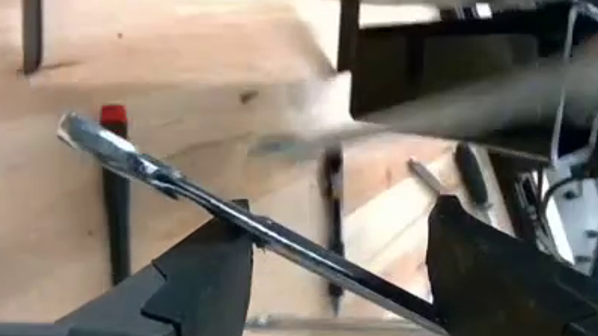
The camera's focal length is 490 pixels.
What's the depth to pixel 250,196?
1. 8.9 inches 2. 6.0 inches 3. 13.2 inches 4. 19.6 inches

3

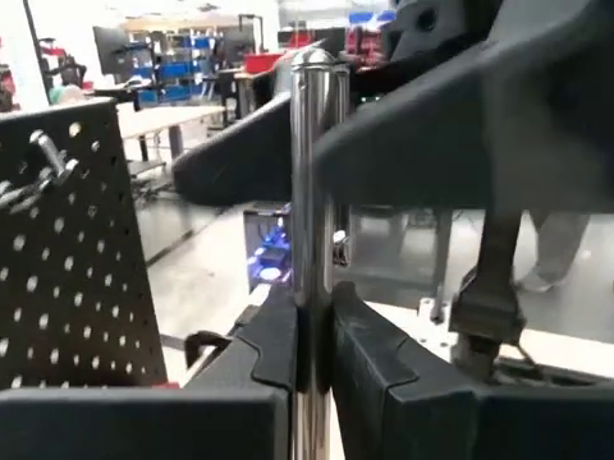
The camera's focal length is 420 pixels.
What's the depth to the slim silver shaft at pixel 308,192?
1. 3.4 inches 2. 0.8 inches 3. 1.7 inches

1

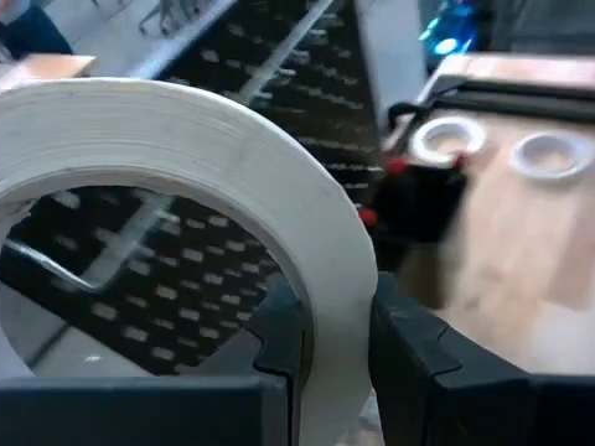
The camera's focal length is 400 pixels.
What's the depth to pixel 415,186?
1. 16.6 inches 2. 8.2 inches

1

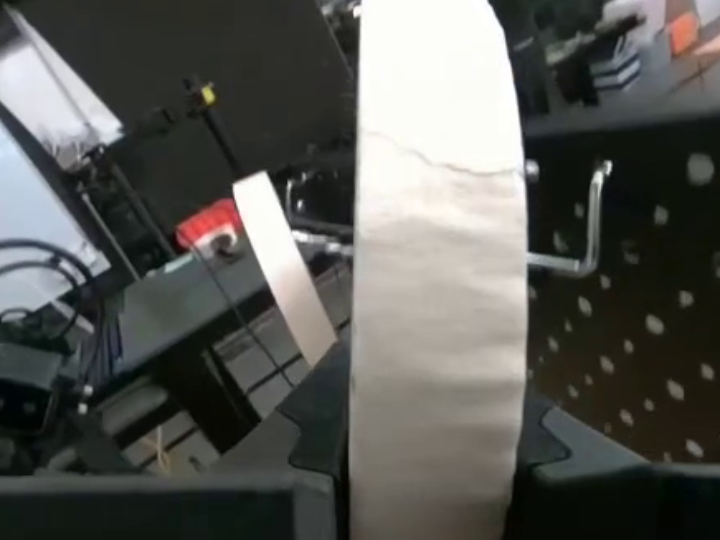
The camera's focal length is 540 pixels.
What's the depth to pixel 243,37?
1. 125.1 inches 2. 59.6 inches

1

